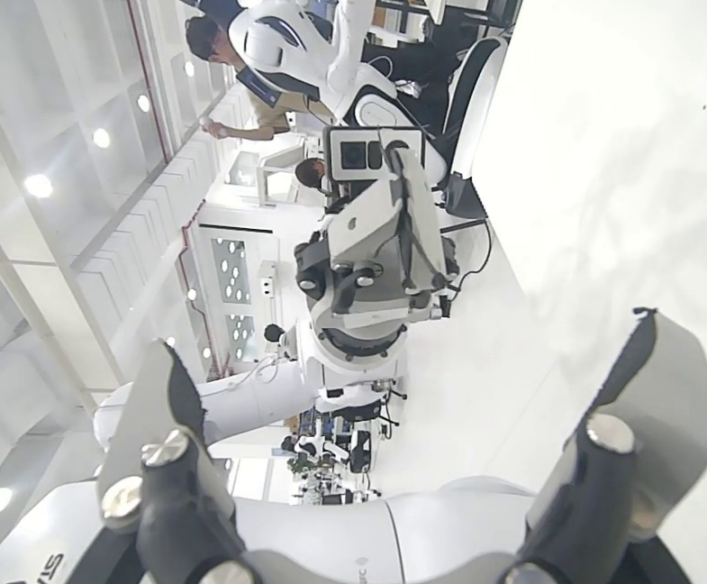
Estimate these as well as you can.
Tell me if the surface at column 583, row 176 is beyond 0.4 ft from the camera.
yep
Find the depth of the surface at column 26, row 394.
~13.9 ft
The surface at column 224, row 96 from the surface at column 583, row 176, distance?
~24.2 ft
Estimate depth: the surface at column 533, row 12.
~1.4 ft
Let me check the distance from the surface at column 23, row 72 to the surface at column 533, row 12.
~16.0 ft
